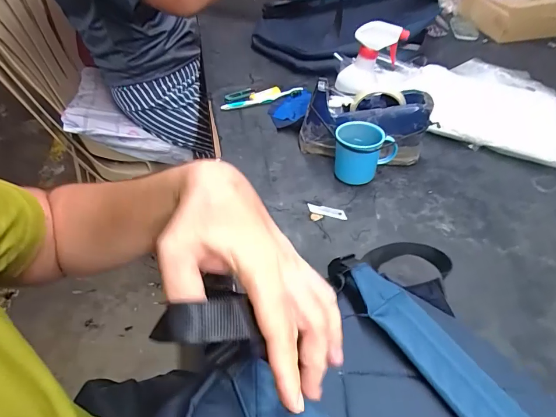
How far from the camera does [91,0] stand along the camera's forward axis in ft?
2.415

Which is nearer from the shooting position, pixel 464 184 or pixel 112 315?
pixel 464 184

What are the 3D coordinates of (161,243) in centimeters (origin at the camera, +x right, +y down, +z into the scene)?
(-7.9, 2.3, 24.3)

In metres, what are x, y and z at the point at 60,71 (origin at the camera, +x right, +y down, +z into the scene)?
(-0.663, -0.417, 1.097)

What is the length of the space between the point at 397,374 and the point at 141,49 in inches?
32.59

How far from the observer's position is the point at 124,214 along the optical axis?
1.117 ft

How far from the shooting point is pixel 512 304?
1.527 ft

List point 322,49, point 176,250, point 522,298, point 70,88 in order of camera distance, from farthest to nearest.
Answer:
point 70,88 → point 322,49 → point 522,298 → point 176,250

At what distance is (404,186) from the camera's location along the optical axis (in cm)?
60.8

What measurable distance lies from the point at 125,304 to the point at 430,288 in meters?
1.196

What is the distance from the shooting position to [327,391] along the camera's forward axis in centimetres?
34.0

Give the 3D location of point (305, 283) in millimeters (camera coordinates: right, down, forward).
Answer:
(19, 54, 258)

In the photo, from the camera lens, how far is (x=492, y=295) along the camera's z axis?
471mm

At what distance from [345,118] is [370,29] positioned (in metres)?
0.149

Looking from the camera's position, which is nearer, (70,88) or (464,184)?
(464,184)

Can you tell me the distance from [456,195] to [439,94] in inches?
9.37

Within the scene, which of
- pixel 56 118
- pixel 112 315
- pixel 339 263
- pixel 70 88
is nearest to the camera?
pixel 339 263

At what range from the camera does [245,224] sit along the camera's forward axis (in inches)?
9.94

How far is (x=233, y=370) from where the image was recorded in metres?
0.317

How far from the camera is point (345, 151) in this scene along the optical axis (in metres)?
0.558

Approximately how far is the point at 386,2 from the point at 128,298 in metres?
1.283

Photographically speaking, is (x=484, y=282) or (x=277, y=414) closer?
(x=277, y=414)

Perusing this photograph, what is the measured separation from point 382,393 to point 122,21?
847mm
